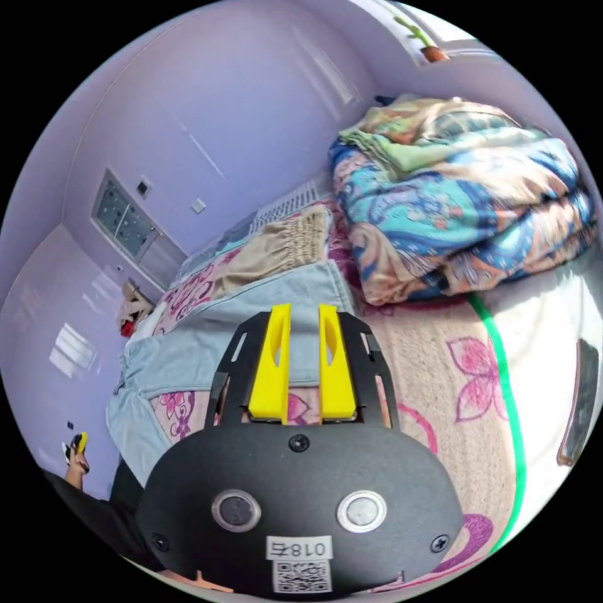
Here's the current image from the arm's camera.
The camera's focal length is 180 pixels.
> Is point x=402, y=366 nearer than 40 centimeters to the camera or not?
Yes.
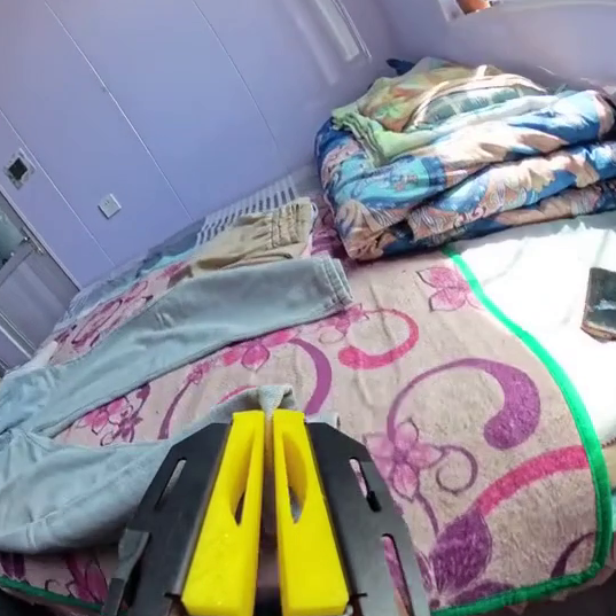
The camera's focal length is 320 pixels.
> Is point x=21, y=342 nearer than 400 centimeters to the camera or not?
Yes.
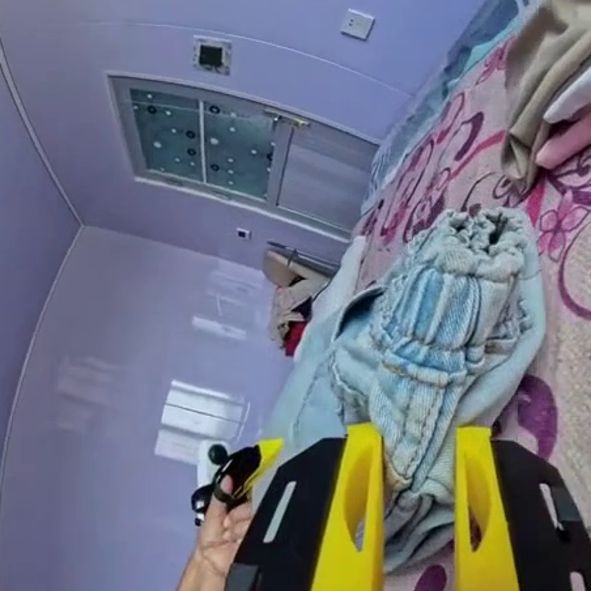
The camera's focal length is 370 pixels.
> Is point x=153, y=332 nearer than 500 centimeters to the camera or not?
Yes.
